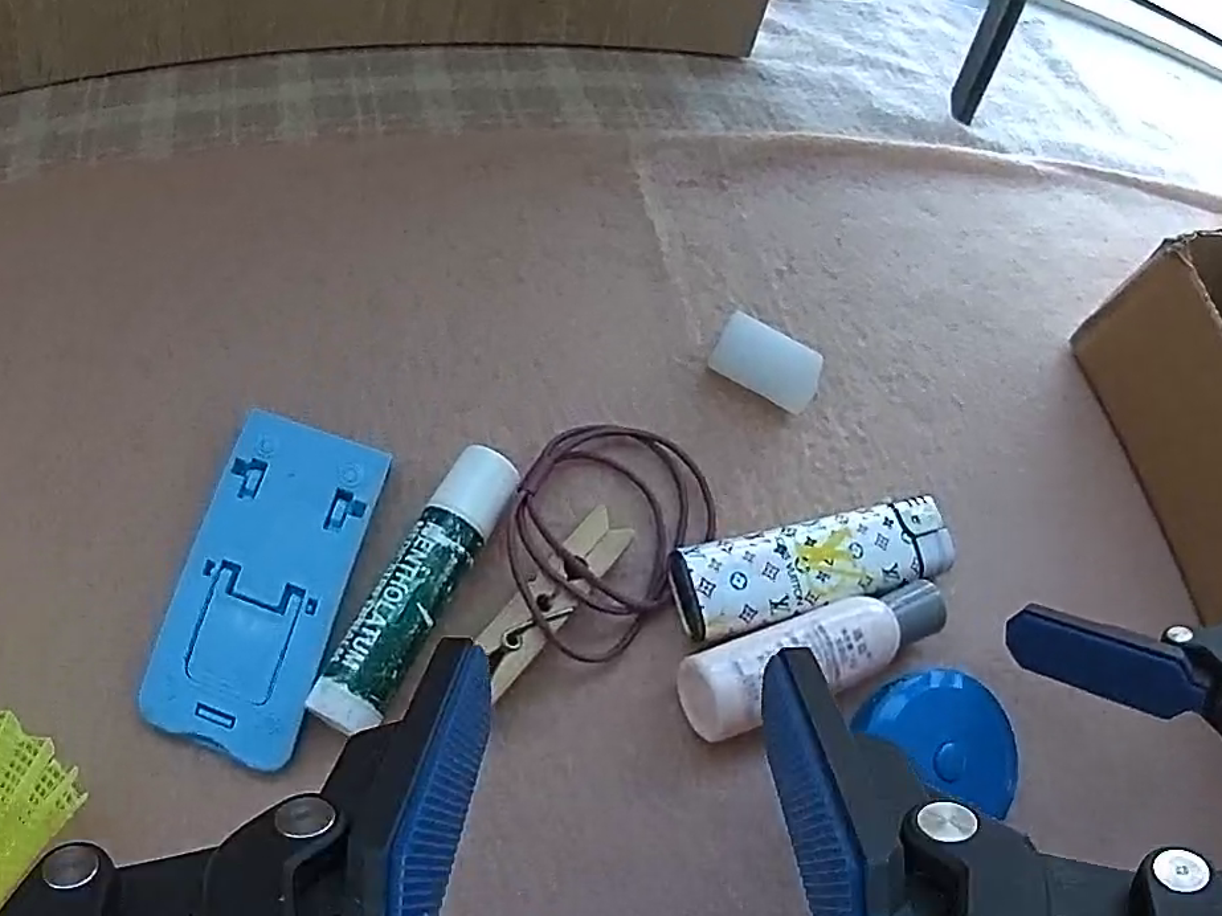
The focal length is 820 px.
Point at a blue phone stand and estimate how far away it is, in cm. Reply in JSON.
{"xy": [265, 592], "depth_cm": 16.3}
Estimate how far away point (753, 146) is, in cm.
27.5
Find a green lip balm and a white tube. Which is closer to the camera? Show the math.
Green lip balm: pixel (417, 592), depth: about 16.4 cm
White tube: pixel (764, 363), depth: about 22.3 cm
Compare the depths: 16.4 < 22.3
Closer to the camera: green lip balm
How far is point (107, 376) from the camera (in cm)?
17.9
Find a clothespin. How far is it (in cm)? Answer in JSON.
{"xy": [552, 601], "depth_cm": 17.7}
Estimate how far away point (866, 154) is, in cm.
29.6
